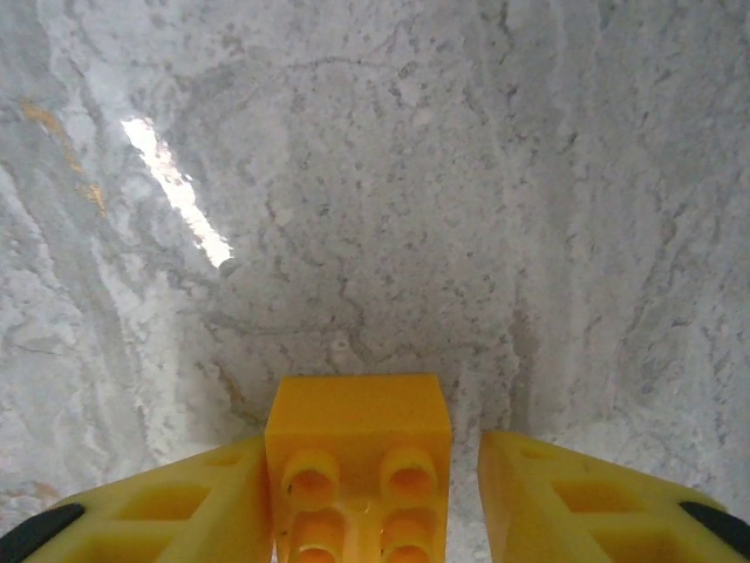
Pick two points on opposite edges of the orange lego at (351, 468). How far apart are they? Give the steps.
Actual size ~ 3.0 cm
Opposite edges: (268, 468), (448, 468)
Apparent size = 448 - 268 = 180 px
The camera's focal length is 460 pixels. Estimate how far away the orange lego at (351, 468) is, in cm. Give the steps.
Depth = focal length * actual size / apparent size = 460 * 3.0 / 180 = 7.7 cm
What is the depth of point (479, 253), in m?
0.087
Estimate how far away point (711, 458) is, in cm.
10.3
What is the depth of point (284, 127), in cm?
7.9
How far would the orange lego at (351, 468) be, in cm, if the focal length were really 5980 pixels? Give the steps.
Depth = focal length * actual size / apparent size = 5980 * 3.0 / 180 = 99.7 cm
